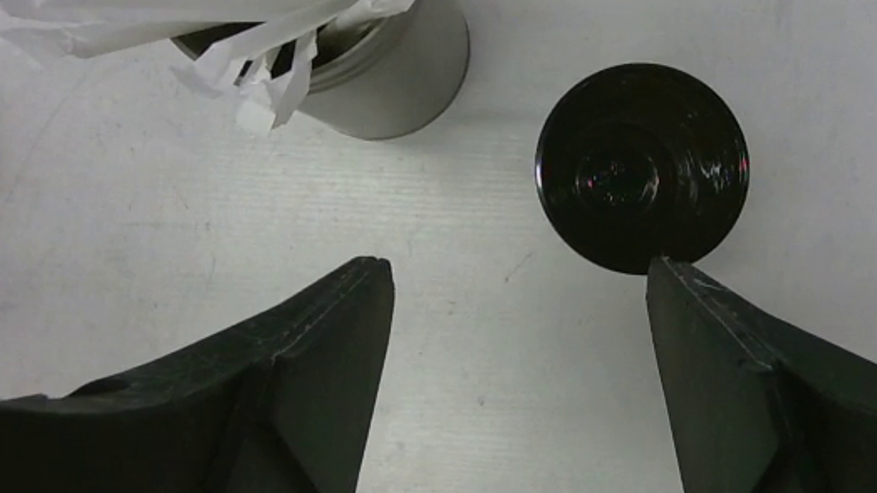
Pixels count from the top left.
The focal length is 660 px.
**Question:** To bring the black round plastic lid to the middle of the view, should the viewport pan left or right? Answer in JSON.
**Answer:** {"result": "right"}

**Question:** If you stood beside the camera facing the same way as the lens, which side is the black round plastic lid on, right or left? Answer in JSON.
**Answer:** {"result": "right"}

